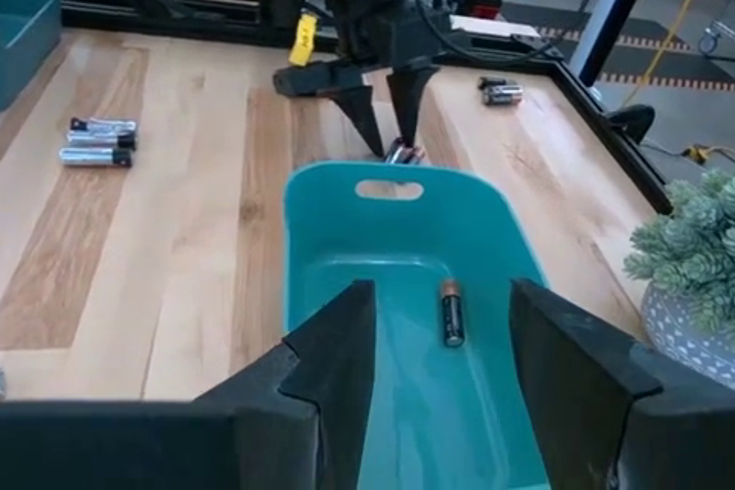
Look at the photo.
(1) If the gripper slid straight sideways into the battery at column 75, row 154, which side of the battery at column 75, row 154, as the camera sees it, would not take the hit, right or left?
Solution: left
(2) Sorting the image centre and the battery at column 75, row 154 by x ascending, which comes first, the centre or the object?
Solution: the object
